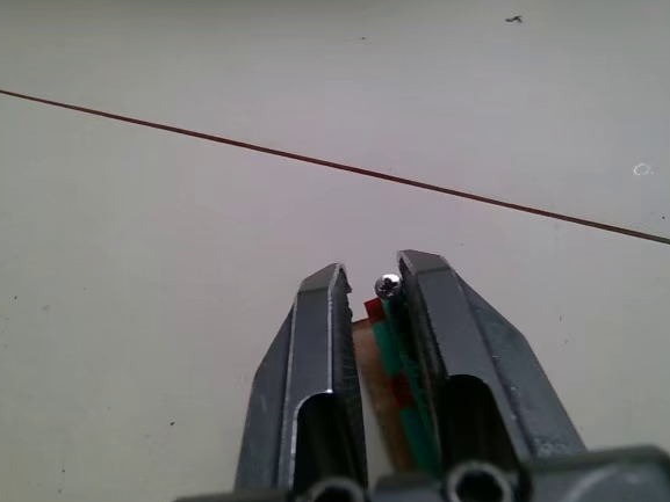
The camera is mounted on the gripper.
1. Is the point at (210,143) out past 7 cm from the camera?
Yes
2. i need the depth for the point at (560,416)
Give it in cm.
5.9 cm
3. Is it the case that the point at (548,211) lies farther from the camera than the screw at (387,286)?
Yes
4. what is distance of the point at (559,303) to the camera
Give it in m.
0.126 m
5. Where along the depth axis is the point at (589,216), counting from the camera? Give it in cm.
14.0 cm
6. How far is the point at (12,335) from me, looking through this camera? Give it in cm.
14.1 cm
